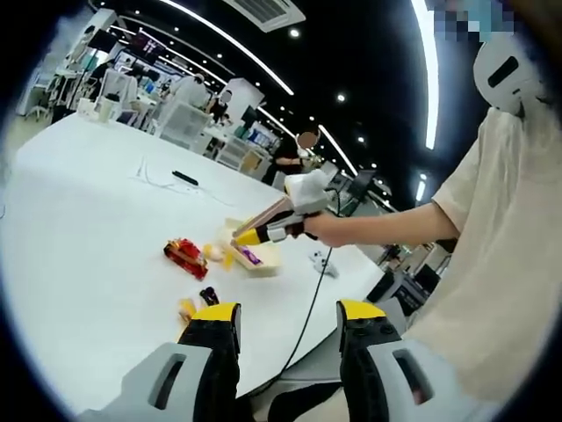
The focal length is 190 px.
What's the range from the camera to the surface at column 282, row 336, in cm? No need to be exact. Approx. 31 cm
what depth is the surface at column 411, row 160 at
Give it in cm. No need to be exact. Approx. 342 cm
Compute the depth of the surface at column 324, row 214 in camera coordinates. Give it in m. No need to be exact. Approx. 0.35 m
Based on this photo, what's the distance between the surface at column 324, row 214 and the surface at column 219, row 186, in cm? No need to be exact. Approx. 61 cm
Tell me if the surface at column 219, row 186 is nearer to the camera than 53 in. Yep
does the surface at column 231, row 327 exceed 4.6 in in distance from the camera Nope
